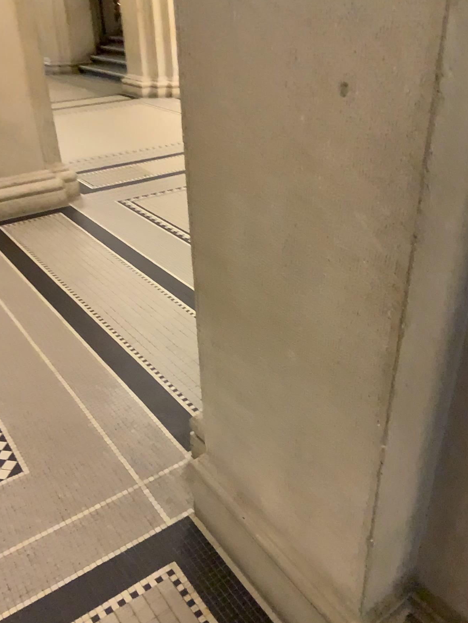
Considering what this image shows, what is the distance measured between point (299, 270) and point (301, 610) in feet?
2.92

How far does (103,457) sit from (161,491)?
11.2 inches

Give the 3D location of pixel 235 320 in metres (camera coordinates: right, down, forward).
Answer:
(0.00, 0.02, 1.28)

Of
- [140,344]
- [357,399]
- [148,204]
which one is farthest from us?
[148,204]

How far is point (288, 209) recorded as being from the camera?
1006 millimetres

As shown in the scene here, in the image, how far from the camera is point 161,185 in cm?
473

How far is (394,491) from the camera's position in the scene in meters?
1.12

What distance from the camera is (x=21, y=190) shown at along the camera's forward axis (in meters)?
4.36

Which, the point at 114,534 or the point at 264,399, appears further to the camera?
the point at 114,534

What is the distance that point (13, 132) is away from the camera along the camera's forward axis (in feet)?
13.8

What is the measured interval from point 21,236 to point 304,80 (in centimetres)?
362

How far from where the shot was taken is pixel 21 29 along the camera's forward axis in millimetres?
3994

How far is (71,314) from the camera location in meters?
3.02

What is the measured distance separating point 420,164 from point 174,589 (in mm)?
1365

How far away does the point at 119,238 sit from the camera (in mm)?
3928

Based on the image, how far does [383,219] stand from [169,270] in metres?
2.74

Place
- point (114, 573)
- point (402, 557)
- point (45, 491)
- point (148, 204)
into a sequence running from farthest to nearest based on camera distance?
1. point (148, 204)
2. point (45, 491)
3. point (114, 573)
4. point (402, 557)

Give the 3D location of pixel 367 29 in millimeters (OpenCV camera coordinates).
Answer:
(179, -377, 749)

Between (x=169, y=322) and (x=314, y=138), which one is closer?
(x=314, y=138)

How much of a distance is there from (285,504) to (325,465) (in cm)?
25

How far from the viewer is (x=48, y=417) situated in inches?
89.4

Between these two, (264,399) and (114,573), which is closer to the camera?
(264,399)

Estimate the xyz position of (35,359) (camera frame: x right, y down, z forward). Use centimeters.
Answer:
(-94, 23, 264)
